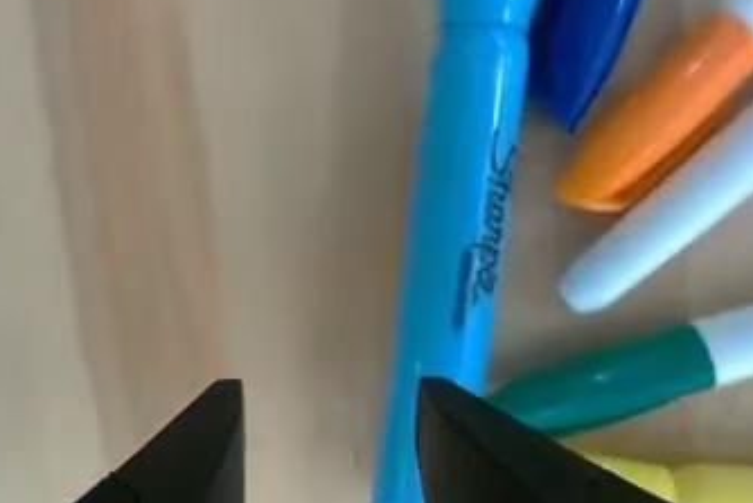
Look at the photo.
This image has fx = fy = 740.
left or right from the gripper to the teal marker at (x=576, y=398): right
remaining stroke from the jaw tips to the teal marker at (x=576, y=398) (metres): 0.022
